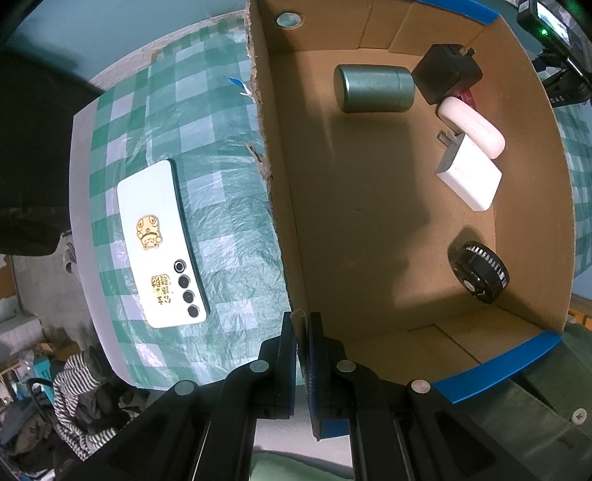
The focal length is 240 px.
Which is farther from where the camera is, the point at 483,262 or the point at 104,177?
the point at 104,177

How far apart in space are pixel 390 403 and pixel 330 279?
0.148m

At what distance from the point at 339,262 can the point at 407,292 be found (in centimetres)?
7.2

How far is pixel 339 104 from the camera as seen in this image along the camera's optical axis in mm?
185

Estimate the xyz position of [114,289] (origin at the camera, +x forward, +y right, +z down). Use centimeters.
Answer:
(21.7, -20.9, 5.3)

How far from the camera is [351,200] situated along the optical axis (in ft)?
0.664

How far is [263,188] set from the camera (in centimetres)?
20.6

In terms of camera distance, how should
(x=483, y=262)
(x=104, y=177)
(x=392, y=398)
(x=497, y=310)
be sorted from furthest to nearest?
(x=104, y=177) → (x=497, y=310) → (x=483, y=262) → (x=392, y=398)

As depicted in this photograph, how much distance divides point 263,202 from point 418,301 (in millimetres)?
171

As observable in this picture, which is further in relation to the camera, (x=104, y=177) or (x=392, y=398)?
(x=104, y=177)

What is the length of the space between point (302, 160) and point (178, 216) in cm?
12.2

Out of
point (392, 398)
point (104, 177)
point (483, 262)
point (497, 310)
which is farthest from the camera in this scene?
point (104, 177)

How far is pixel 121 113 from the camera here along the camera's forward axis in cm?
20.2

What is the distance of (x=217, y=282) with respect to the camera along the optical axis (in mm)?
212

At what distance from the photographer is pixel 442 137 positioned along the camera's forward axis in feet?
0.635

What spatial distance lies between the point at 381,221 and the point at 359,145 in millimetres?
71

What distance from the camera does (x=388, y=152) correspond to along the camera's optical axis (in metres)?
0.199

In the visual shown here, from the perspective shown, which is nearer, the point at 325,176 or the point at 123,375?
the point at 325,176

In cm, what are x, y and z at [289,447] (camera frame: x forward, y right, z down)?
(22.8, -0.9, 26.7)

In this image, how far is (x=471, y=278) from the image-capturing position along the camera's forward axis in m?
0.167

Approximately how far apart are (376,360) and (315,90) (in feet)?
0.798

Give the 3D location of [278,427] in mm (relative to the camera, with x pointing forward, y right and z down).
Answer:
(226, -22, 222)

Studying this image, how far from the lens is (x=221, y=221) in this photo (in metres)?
0.208
